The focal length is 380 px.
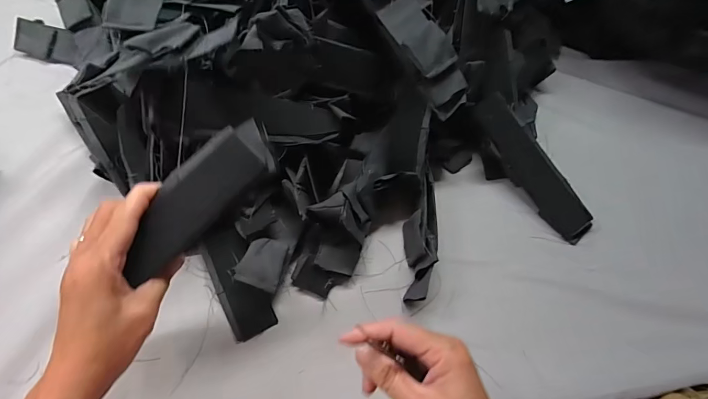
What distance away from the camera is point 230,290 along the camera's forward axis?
39.5cm

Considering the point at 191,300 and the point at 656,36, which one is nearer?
the point at 191,300

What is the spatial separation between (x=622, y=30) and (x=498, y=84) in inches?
9.94

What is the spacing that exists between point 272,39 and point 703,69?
0.56 m

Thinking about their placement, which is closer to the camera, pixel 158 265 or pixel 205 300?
pixel 158 265

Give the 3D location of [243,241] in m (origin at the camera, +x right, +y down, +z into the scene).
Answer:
(-0.119, 0.045, 0.409)

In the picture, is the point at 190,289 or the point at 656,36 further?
the point at 656,36

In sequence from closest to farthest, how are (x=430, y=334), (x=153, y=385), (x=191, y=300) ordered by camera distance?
(x=430, y=334) → (x=153, y=385) → (x=191, y=300)

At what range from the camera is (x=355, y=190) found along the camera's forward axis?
0.41m

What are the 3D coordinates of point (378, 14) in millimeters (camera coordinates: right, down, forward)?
(25, -200, 411)

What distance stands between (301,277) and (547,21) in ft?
1.73

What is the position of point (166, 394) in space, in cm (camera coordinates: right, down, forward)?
(-17.6, 18.1, 35.5)

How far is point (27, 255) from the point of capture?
1.338ft

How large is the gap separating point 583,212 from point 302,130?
0.34 m

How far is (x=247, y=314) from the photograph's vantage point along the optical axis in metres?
0.39

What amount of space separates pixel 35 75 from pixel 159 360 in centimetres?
45.6

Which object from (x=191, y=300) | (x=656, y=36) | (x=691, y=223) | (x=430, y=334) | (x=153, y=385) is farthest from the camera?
(x=691, y=223)

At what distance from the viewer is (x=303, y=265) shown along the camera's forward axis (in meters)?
0.41

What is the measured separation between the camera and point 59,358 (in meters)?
0.23

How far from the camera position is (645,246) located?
73.5cm

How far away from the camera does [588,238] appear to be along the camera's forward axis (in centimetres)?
46.5

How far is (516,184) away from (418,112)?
162mm

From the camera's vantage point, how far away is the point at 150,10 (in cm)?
34.0
